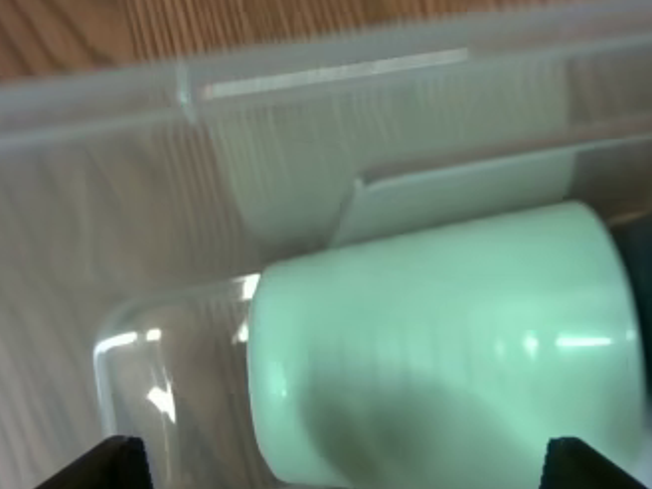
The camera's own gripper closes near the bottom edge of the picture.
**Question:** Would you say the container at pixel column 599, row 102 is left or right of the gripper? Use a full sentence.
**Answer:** For alignment with the container at pixel column 599, row 102, the direction of travel is right.

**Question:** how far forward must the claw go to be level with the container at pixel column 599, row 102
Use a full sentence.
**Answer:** Only counting the approach direction, the container at pixel column 599, row 102 is forward of the fingertip plane by 1.5 in.

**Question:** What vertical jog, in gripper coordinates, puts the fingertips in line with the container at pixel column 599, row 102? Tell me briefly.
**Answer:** Go 1.9 in up.

